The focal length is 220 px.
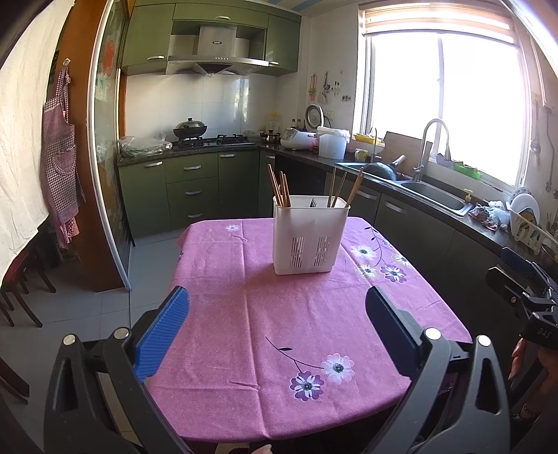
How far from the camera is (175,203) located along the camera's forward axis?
1.716 metres

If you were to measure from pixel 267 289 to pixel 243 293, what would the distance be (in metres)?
0.047

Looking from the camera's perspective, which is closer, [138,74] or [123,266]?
[123,266]

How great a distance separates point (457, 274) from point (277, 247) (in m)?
0.779

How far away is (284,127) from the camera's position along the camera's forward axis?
221.2cm

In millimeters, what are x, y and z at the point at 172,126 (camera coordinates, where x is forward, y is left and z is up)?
(1818, 1060, 1038)

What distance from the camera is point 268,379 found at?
245mm

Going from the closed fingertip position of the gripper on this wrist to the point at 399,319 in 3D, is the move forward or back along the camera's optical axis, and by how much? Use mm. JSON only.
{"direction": "back", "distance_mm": 54}

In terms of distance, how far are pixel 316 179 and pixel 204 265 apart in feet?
3.395

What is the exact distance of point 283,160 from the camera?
63.19 inches

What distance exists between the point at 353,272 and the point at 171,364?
413 mm

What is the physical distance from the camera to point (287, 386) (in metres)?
0.238

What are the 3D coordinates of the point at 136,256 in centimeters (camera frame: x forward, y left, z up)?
(154.5, 120.1, -23.6)

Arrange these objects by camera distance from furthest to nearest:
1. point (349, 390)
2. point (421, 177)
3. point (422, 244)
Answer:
point (421, 177) > point (422, 244) > point (349, 390)

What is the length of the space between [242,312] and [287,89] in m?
2.426

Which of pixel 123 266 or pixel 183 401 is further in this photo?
pixel 123 266

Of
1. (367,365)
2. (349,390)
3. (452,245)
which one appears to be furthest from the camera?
(452,245)

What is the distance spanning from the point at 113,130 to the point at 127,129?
0.414 metres

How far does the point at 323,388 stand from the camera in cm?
23.4

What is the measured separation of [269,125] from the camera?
2.224 metres

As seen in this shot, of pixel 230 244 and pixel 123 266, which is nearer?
pixel 230 244

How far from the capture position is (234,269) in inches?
18.11

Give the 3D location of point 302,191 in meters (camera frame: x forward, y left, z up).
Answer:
(1.481, -0.182, 0.266)

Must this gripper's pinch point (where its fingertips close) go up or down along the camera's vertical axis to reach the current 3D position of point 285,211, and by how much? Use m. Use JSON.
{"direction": "up", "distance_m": 0.066}

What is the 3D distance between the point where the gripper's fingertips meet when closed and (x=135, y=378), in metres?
0.097

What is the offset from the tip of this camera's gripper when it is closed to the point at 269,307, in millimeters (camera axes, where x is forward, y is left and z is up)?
(240, 13, -106)

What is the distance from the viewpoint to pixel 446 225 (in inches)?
25.83
